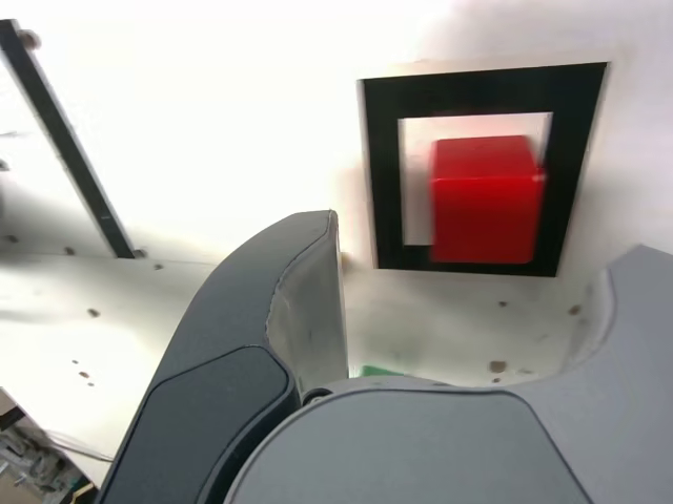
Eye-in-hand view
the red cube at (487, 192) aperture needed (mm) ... 40
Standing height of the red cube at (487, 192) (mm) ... 40
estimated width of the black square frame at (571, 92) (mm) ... 95
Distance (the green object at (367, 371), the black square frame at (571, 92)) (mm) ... 215
